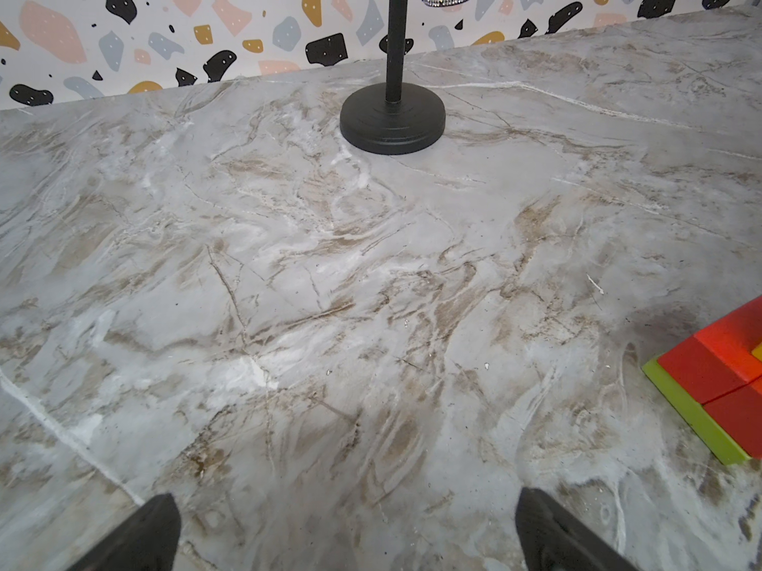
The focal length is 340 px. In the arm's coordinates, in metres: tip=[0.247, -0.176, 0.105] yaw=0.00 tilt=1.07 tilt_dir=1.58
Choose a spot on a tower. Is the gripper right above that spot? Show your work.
Tower: pixel (754, 368)
Spot straight below the gripper: (350, 545)
Gap right in the image ≈ 0.201 m
Gap up in the image ≈ 0.064 m
Image right, in the arm's axes = (cos(yaw), sin(yaw)) = (cos(0.00), sin(0.00)) = (1.000, 0.000)
Image up, in the arm's axes = (-sin(yaw), cos(yaw)) = (0.000, 1.000)
Move = gap right × image right + gap up × image up = 0.201 × (1.000, 0.000) + 0.064 × (0.000, 1.000) = (0.201, 0.064) m
New position = tip + move = (0.247, -0.176) + (0.201, 0.064) = (0.448, -0.112) m
Length of the move = √(0.201² + 0.064²) = 0.211 m
Lined up (within 0.02 m)? 0.211 ≥ 0.02, so no
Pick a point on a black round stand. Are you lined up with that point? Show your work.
Black round stand: pixel (393, 121)
Spot straight below the gripper: (350, 545)
Gap right in the image ≈ 0.049 m
Gap up in the image ≈ 0.346 m
Image right, in the arm's axes = (cos(yaw), sin(yaw)) = (cos(0.00), sin(0.00)) = (1.000, 0.000)
Image up, in the arm's axes = (-sin(yaw), cos(yaw)) = (0.000, 1.000)
Move = gap right × image right + gap up × image up = 0.049 × (1.000, 0.000) + 0.346 × (0.000, 1.000) = (0.049, 0.346) m
New position = tip + move = (0.247, -0.176) + (0.049, 0.346) = (0.296, 0.170) m
Length of the move = √(0.049² + 0.346²) = 0.349 m
Lined up (within 0.02 m)? 0.349 ≥ 0.02, so no
